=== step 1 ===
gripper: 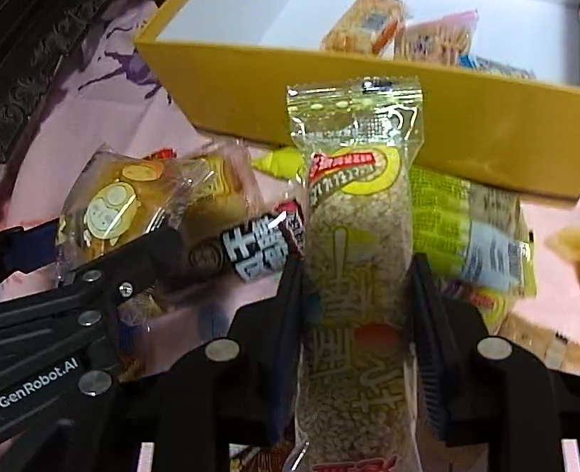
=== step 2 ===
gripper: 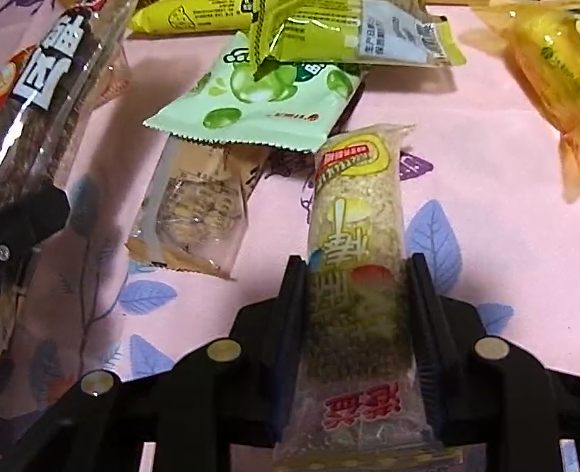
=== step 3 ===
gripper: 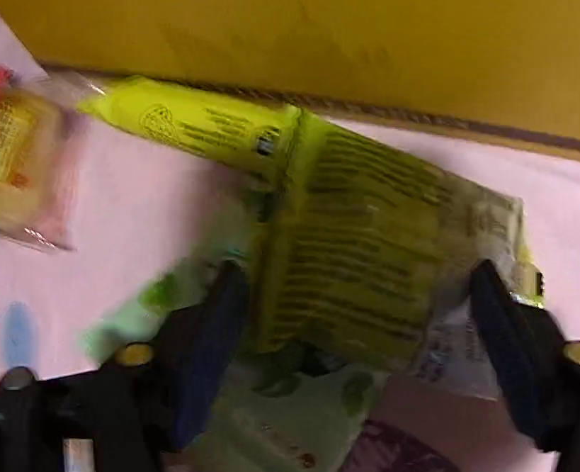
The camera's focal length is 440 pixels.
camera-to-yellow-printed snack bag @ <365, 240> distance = 11.9 centimetres
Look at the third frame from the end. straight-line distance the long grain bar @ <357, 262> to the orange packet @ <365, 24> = 30.5 centimetres
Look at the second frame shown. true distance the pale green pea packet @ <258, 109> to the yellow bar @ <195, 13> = 11.0 centimetres
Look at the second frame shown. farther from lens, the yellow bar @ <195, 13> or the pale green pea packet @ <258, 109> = The yellow bar
